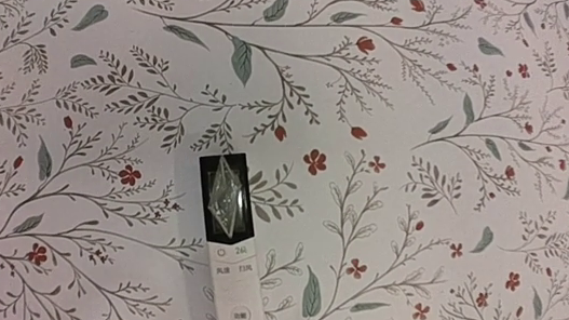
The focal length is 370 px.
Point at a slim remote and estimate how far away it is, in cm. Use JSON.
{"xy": [235, 283], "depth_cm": 20.5}
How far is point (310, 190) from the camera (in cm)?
25.0
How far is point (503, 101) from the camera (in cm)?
29.7
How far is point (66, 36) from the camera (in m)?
0.24
